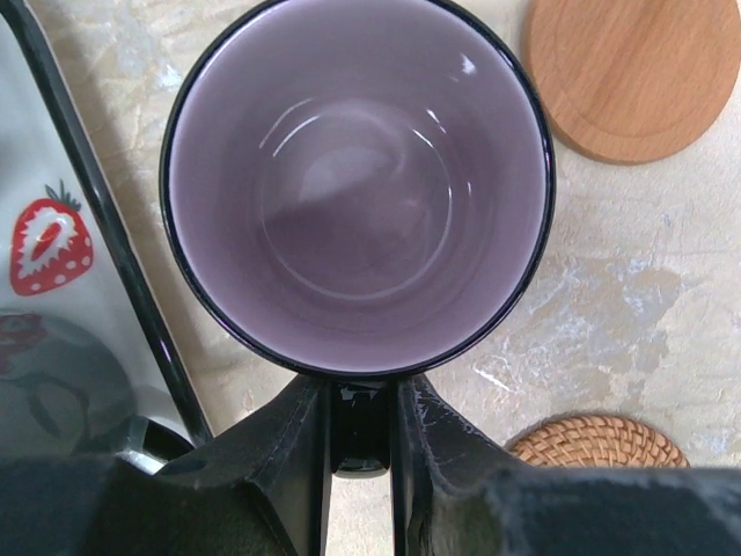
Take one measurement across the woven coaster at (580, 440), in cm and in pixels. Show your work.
Actual size ≈ 7.0 cm
Edges: (516, 440), (669, 440)
Size in pixels = 669 - 516 = 153 px
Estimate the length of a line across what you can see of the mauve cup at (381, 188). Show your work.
Actual size ≈ 8.7 cm
Edges: (162, 188), (554, 188)
Size in pixels = 554 - 162 = 392 px
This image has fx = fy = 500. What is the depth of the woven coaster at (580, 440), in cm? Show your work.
Distance from the camera = focal length × actual size / size in pixels = 500 × 7.0 / 153 = 22.9 cm
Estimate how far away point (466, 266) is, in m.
0.138
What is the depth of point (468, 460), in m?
0.073
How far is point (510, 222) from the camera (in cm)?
12.5
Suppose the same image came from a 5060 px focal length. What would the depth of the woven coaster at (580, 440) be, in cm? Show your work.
Distance from the camera = focal length × actual size / size in pixels = 5060 × 7.0 / 153 = 231.5 cm
